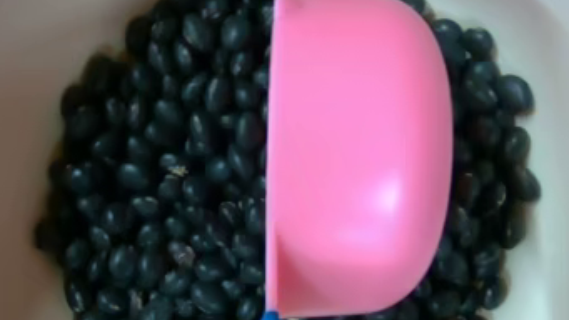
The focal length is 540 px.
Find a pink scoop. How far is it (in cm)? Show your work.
Pixel: (361, 104)
Edges: (267, 150), (451, 154)
Size in pixels = √((451 − 267)² + (154 − 150)²) = 184 px
Physical size ≈ 3.8 cm
Distance from the camera = focal length × physical size ÷ size in pixels = 540 × 3.8 ÷ 184 = 11.2 cm
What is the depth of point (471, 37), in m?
0.147
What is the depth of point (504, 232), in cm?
15.2
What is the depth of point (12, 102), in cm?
14.0
